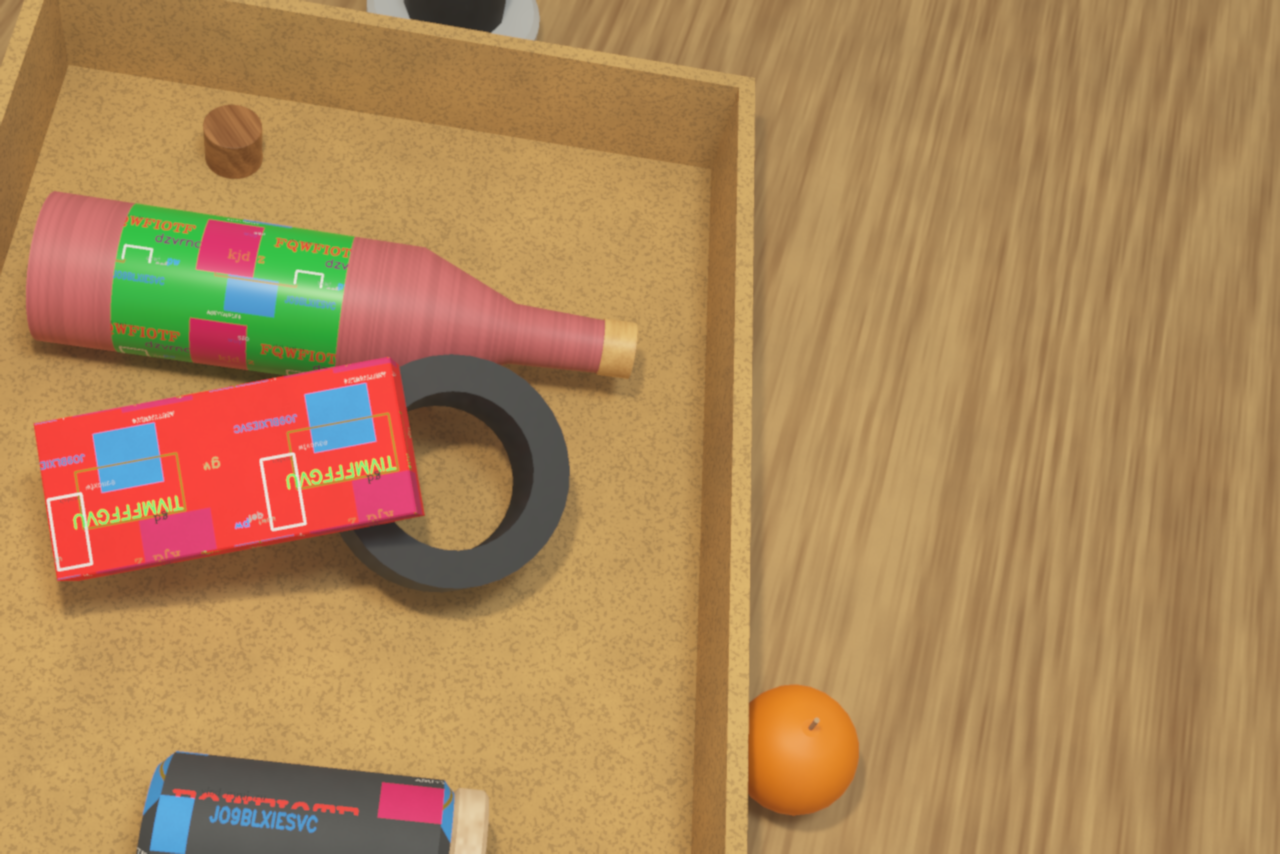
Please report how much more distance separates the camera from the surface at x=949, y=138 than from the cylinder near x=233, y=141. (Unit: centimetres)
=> From the camera, the surface at x=949, y=138 is more distant than the cylinder near x=233, y=141 by 14.7cm.
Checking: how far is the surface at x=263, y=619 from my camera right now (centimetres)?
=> The depth of the surface at x=263, y=619 is 77.4cm.
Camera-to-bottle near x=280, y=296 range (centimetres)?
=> The bottle near x=280, y=296 sits 78.9cm from the camera.
